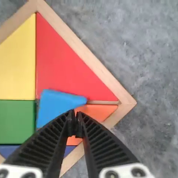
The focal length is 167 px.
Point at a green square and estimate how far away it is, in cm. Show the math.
Location: (11, 121)
Opposite edges: (12, 100), (12, 144)
Span in pixels = 144 - 100 = 44 px
Physical span ≈ 3.6 cm
Depth = focal length · physical span / span in pixels = 167 · 3.6 / 44 = 13.7 cm
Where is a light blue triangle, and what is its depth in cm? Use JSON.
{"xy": [52, 107], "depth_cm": 13.8}
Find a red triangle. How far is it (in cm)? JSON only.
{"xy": [62, 70], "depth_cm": 13.9}
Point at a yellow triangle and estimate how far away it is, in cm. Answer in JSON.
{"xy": [10, 66], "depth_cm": 13.4}
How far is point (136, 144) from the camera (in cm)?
15.4
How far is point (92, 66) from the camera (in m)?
0.14
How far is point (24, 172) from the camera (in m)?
0.07
